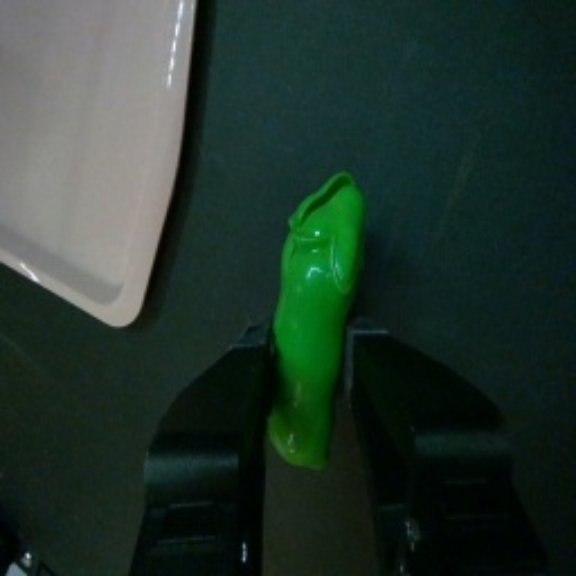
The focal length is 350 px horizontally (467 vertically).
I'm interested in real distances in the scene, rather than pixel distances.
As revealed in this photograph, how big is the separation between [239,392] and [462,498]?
0.052 meters

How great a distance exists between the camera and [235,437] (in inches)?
2.87

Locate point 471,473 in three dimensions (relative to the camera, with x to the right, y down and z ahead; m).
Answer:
(0.037, 0.028, 0.071)

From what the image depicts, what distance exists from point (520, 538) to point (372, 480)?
0.046 m

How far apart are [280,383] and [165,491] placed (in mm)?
54

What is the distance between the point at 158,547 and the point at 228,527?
0.013m

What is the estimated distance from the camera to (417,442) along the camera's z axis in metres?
0.071

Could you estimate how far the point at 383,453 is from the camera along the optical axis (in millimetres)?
109

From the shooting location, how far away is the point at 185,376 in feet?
0.625

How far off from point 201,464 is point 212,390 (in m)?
0.019

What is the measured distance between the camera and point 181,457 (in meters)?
0.071

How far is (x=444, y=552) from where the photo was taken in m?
0.063

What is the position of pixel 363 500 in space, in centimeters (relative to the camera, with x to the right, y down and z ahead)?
(3.6, 7.4, 16.5)

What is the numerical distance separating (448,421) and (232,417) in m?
0.046

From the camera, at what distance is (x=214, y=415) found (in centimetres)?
7.9

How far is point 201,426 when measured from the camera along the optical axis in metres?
0.076

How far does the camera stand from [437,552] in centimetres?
6.4

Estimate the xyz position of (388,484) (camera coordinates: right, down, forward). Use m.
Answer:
(0.030, 0.043, 0.104)
